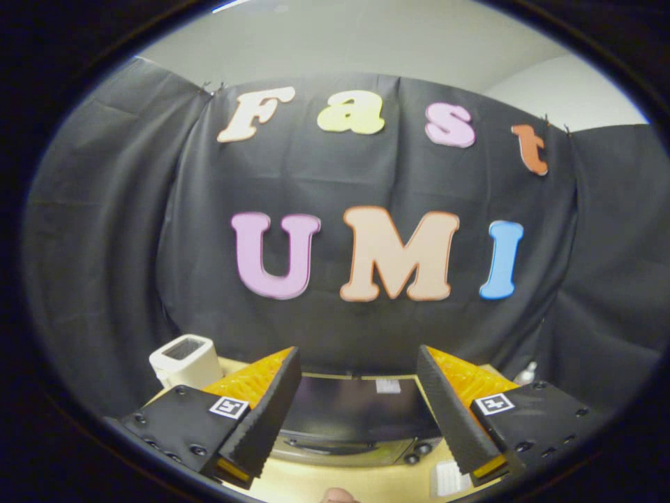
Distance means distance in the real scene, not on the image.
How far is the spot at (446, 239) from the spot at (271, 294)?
Roughly 0.576 metres

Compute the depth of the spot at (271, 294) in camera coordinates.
Roughly 0.692 metres

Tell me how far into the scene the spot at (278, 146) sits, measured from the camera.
Roughly 0.657 metres

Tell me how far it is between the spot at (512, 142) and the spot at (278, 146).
Roughly 0.872 metres

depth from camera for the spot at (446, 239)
Roughly 0.634 metres

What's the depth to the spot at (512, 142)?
Roughly 0.590 metres

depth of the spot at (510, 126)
Roughly 0.582 metres

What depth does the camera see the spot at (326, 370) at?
Roughly 0.707 metres

